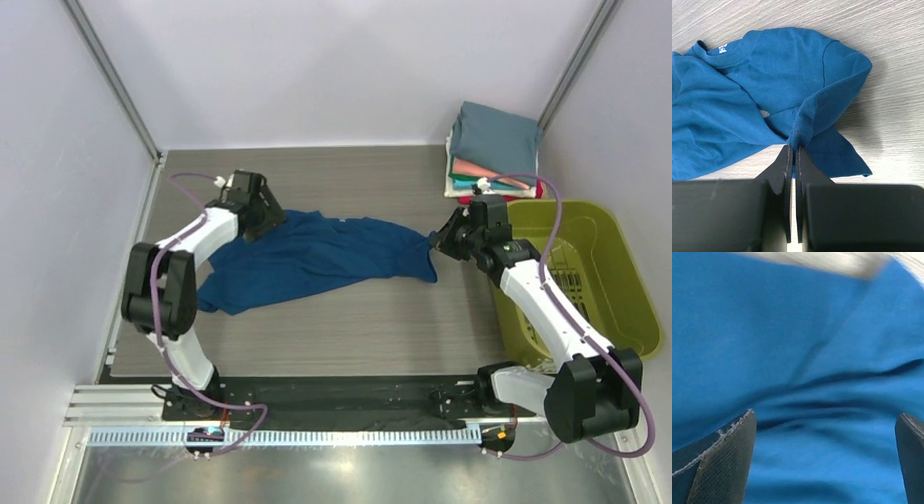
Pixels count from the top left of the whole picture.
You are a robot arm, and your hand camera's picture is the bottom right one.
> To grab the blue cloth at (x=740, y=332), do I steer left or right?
left
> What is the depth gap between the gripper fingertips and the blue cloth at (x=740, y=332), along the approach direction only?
5.1 cm
